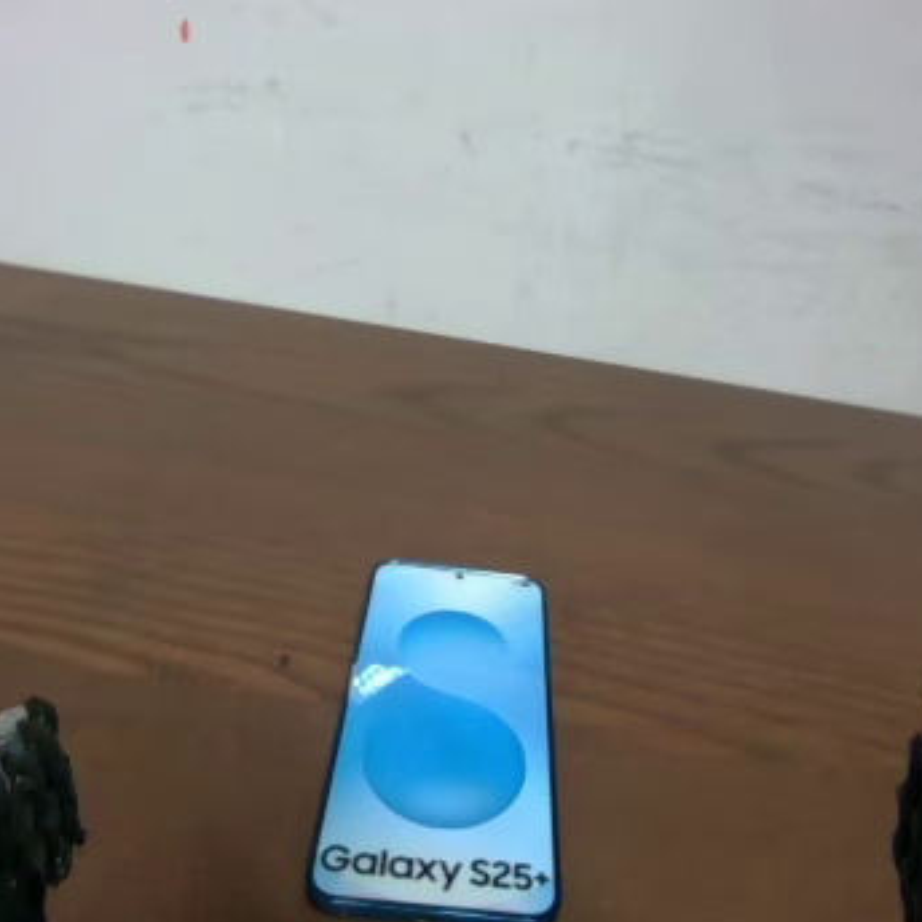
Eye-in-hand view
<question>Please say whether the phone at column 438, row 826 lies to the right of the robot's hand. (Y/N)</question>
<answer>N</answer>
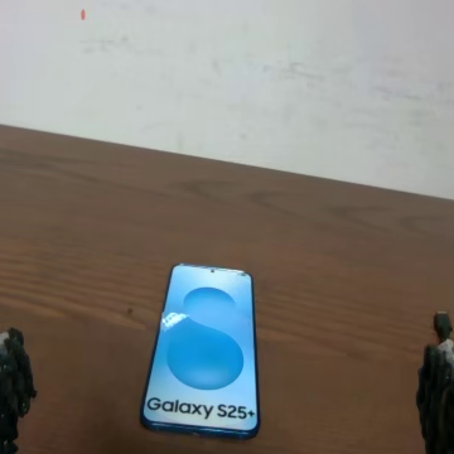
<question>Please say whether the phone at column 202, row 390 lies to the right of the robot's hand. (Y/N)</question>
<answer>N</answer>
